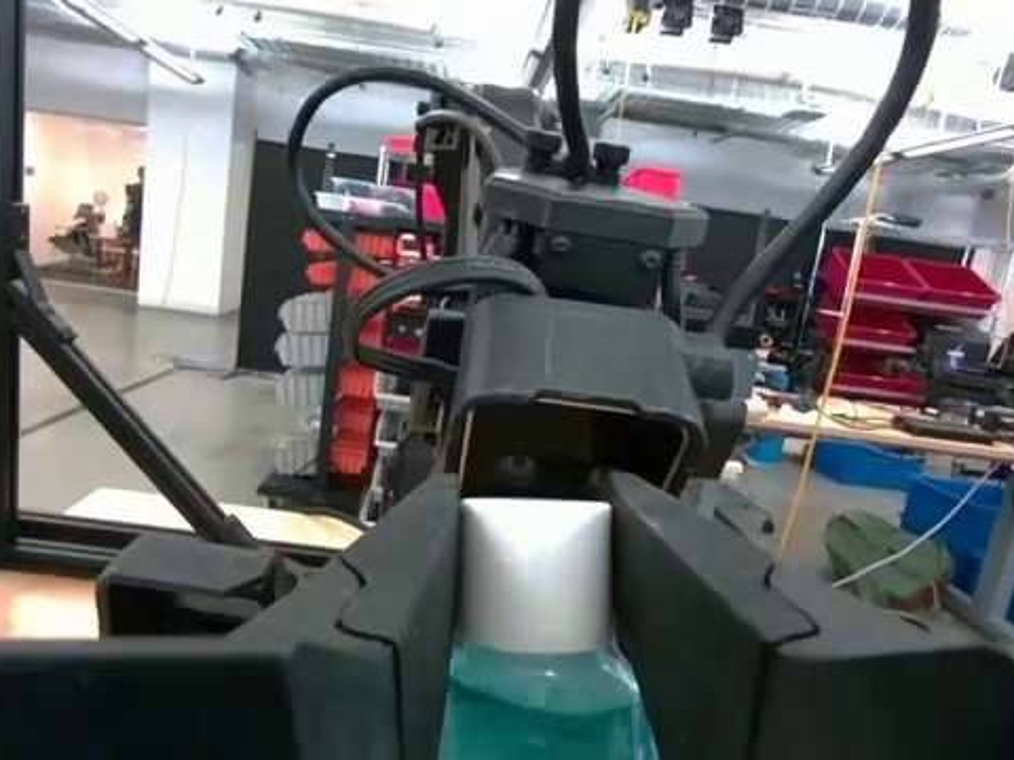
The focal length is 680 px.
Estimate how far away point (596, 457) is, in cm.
13.7
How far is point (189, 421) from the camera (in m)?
3.588
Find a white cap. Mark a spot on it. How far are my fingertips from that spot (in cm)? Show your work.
Where the fingertips would meet: at (529, 498), depth ≈ 10.9 cm
White cap: at (533, 539), depth ≈ 9.2 cm
Ahead = object depth - fingertip depth = 9.2 - 10.9 = -1.7 cm
Right of the fingertips ≈ -0.1 cm
Down from the fingertips ≈ 0.3 cm
Distance = √(ahead² + right² + down²) = √((-1.7)² + (-0.1)² + 0.3²) = 1.7 cm
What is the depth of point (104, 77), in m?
4.698
